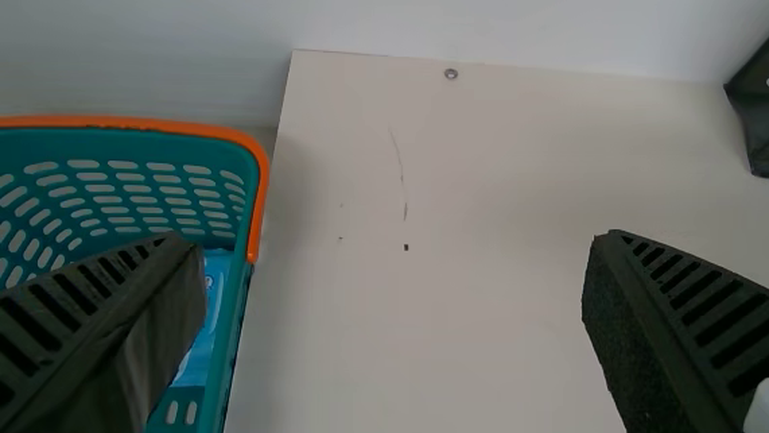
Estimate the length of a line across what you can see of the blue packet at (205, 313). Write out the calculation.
Actual size ≈ 13.4 cm
Endpoints: (188, 384), (222, 249)
Apparent size = √((222 - 188)² + (384 - 249)²) = 139 px
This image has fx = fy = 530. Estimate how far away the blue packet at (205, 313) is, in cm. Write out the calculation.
Distance = focal length × actual size / apparent size = 530 × 13.4 / 139 = 51.1 cm
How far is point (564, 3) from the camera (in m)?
0.508
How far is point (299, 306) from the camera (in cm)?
42.6
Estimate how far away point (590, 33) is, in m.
0.538
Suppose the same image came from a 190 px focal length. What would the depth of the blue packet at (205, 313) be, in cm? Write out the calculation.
Distance = focal length × actual size / apparent size = 190 × 13.4 / 139 = 18.3 cm
